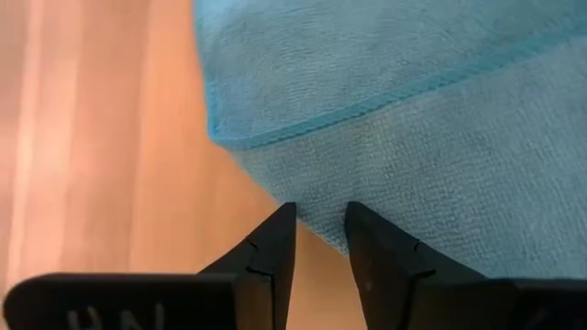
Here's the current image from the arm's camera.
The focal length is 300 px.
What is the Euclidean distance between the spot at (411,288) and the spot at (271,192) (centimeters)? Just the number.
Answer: 6.5
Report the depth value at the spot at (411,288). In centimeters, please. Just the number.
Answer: 5.9
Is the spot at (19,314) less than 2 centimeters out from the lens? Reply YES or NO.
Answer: NO.
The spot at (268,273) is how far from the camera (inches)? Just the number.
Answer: 2.4
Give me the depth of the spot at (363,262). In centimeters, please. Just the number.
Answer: 8.6
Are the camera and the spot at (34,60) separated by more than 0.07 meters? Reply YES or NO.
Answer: YES.
